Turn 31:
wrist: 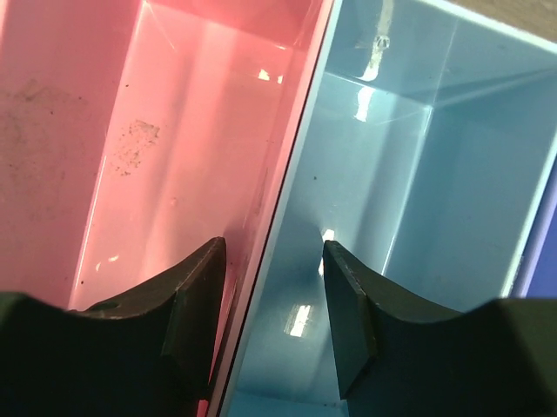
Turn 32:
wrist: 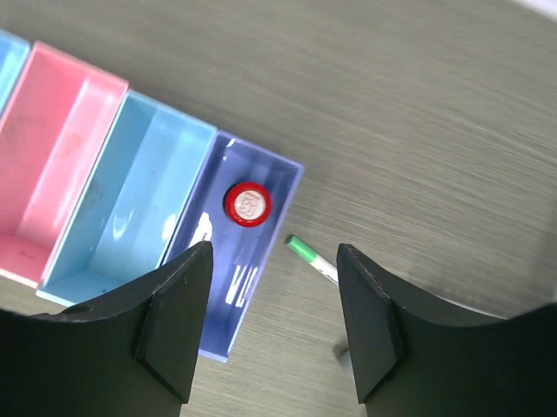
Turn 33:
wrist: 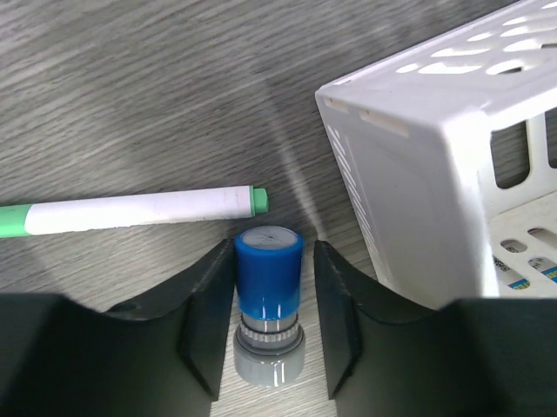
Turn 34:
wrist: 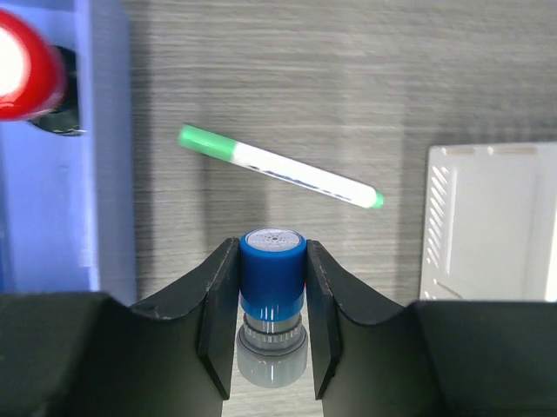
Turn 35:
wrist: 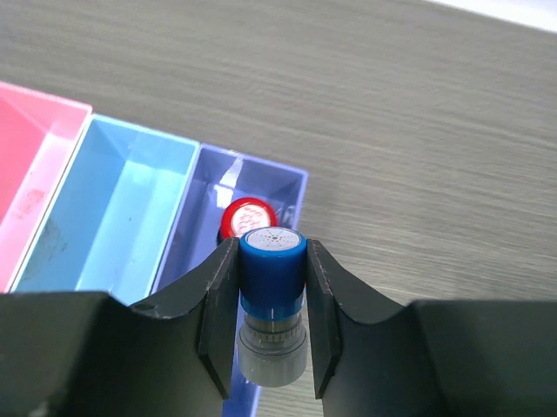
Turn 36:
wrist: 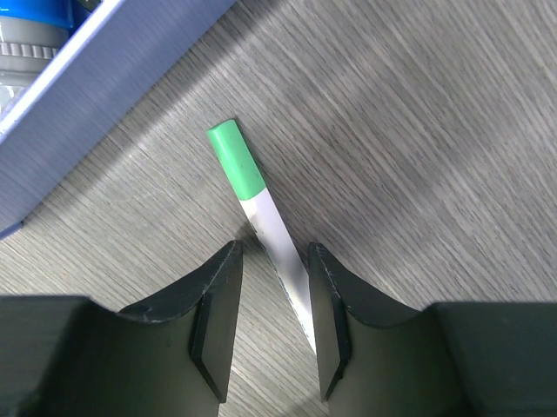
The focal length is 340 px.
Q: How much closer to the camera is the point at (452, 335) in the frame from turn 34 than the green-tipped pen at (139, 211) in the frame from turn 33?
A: 0.102 m
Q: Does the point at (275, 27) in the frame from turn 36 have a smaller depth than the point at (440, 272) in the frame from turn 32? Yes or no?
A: Yes
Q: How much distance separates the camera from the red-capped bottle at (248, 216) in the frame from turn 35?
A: 0.208 m
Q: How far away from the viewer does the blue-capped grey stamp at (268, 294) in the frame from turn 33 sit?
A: 0.127 m
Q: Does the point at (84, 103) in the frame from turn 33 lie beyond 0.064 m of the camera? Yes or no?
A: Yes
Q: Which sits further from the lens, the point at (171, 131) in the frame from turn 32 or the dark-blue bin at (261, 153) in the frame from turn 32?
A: The point at (171, 131) in the frame from turn 32
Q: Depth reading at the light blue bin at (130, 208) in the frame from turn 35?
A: 0.276 m
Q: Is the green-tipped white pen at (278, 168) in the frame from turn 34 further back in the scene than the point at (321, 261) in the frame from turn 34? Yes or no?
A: Yes
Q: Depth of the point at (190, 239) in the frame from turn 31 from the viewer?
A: 0.158 m
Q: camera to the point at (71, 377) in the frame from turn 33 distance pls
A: 0.037 m
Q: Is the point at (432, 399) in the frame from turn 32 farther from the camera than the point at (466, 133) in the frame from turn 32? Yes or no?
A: No
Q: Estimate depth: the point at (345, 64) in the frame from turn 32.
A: 0.348 m
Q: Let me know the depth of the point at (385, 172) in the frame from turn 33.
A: 0.085 m
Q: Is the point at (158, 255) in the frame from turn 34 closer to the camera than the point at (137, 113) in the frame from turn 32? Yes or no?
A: Yes
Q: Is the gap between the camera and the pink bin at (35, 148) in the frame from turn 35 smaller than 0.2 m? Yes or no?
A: No
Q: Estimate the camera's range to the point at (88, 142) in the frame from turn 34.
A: 0.120 m
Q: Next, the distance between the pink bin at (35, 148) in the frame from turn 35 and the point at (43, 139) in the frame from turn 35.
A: 0.010 m
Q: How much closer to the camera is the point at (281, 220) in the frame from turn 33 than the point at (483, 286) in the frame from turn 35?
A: 0.144 m
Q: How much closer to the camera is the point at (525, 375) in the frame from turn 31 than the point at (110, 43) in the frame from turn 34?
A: 0.110 m
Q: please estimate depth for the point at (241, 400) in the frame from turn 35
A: 0.237 m
